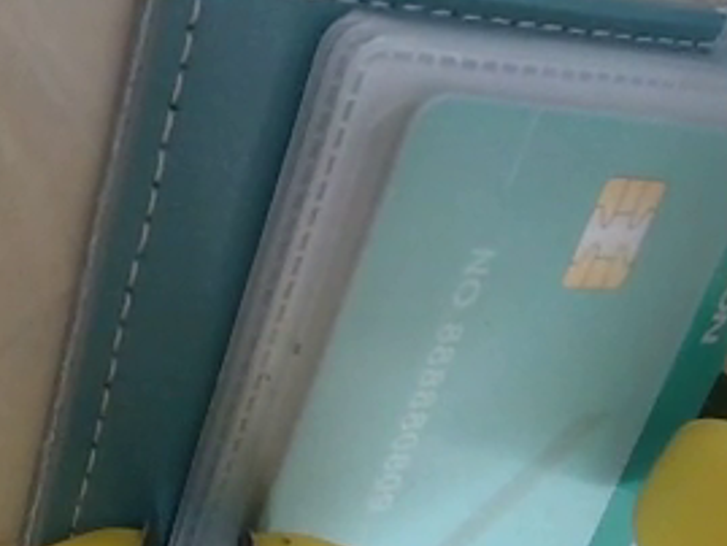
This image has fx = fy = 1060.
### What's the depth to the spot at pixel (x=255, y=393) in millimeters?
84

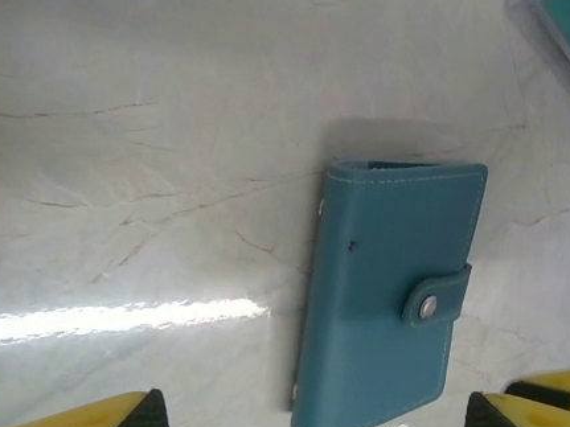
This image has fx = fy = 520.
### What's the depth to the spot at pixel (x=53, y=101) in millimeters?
130

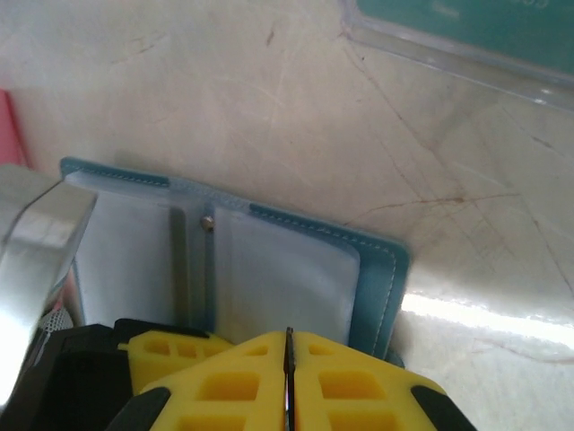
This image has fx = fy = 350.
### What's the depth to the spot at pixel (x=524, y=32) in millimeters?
81

